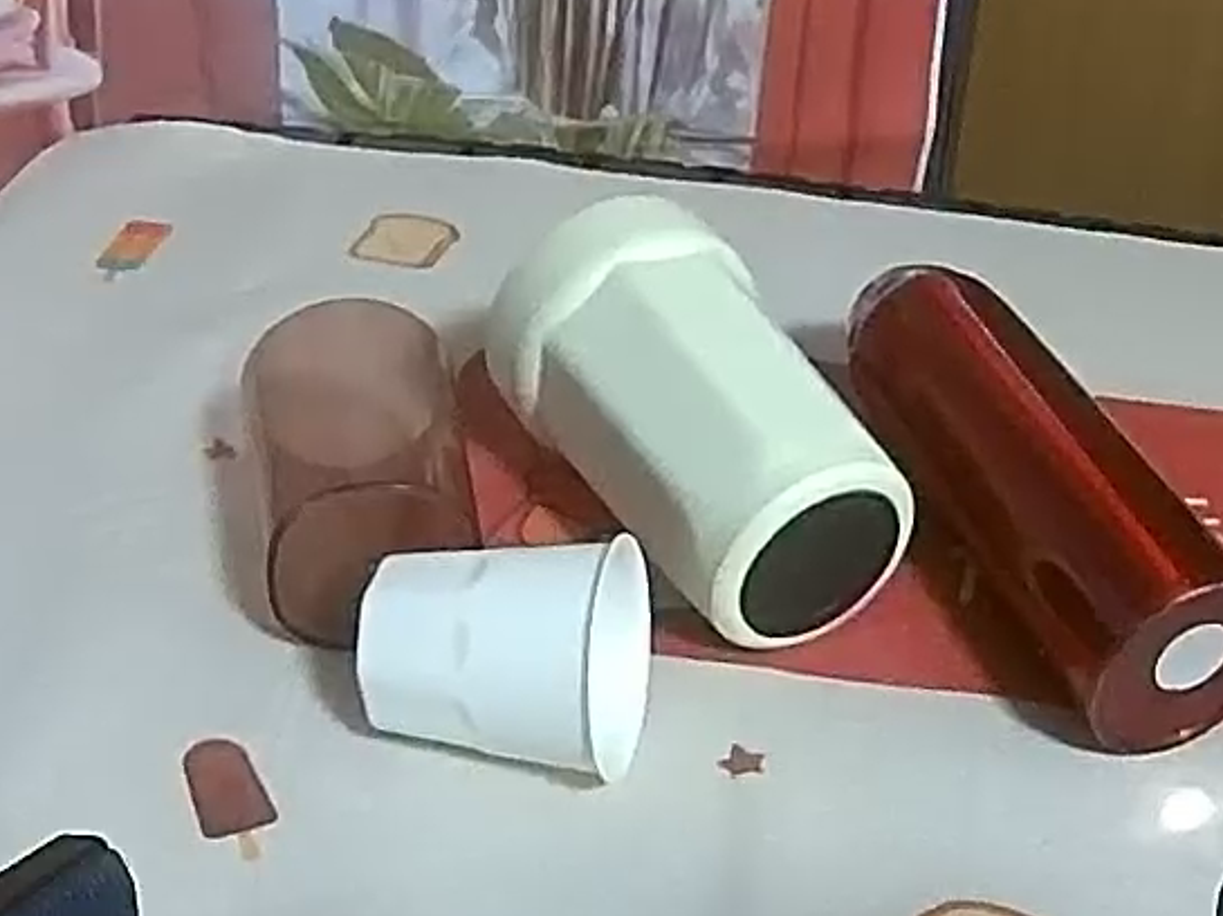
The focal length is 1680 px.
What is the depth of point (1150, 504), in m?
0.487
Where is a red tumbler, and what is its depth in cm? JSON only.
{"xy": [1080, 539], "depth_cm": 47.8}
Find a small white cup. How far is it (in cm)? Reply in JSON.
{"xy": [519, 652], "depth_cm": 42.0}
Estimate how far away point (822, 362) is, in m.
0.636
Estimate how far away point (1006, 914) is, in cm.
41.9
